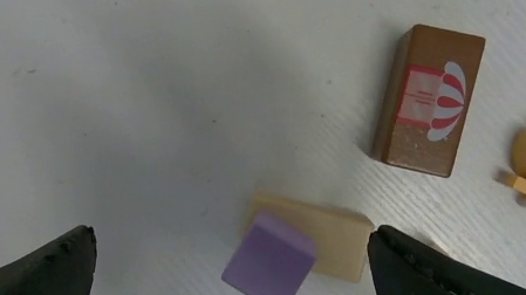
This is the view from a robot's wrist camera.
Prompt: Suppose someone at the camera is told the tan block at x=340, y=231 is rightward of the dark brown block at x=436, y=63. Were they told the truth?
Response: No

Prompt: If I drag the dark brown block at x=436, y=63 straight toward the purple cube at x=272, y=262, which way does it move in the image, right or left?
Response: Left

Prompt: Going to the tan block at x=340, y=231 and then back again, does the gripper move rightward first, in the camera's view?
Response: Yes

